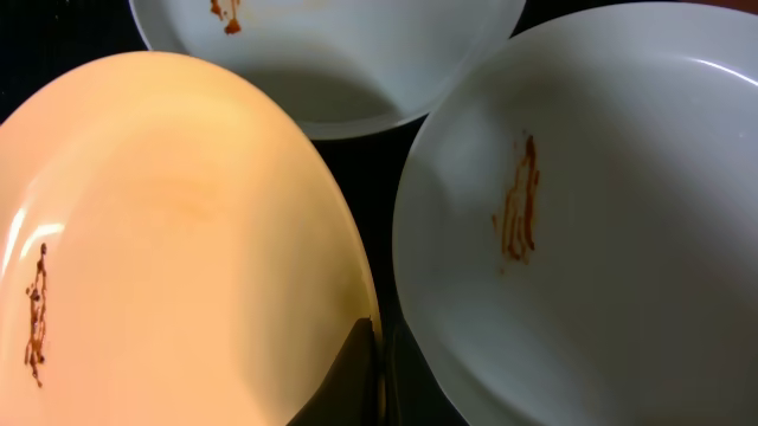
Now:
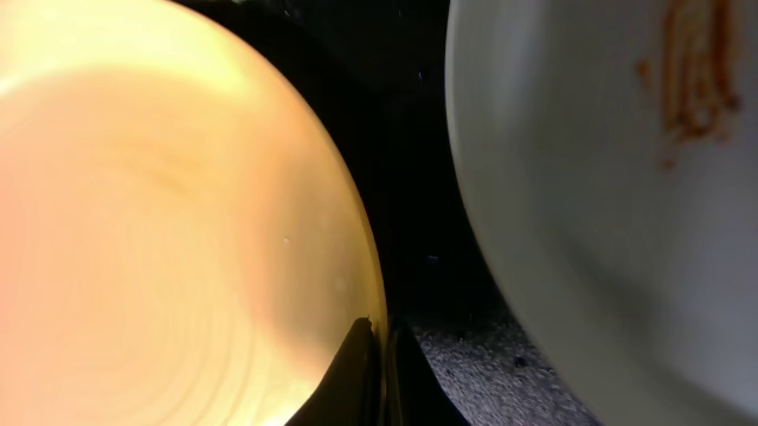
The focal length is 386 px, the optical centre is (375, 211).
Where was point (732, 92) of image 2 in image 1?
[532, 240]
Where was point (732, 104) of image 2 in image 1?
[531, 246]
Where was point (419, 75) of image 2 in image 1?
[379, 193]
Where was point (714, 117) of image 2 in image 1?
[523, 251]
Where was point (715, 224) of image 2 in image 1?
[520, 307]
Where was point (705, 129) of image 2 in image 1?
[519, 256]
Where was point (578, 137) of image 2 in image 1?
[458, 247]
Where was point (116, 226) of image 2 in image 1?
[153, 244]
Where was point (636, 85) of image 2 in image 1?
[490, 226]
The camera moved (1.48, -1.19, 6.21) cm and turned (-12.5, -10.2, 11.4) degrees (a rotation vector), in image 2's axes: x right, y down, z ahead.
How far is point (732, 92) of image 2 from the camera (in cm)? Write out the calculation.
Match in image 1: (532, 240)
Lens distortion: small
Corrected for the turn = (532, 240) rotated by (12.5, 10.2, -11.4) degrees = (617, 111)
Shift in x = 617 − 732 = -115 px
Pixels from centre = 617 − 375 = 242 px
Depth = (focal length × move right − pixels from centre × move ahead) / shift = (386 × 1.48 − 242 × 6.21) / (-115) = (571.28 − 1502.82) / (-115) = -931.54 / (-115) = 8.1 cm
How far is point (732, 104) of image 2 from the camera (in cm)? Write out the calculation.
Match in image 1: (531, 246)
Lens distortion: small
Corrected for the turn = (531, 246) rotated by (12.5, 10.2, -11.4) degrees = (616, 118)
Shift in x = 616 − 732 = -116 px
Pixels from centre = 616 − 375 = 241 px
Depth = (focal length × move right − pixels from centre × move ahead) / shift = (386 × 1.48 − 241 × 6.21) / (-116) = (571.28 − 1496.61) / (-116) = -925.33 / (-116) = 8.0 cm
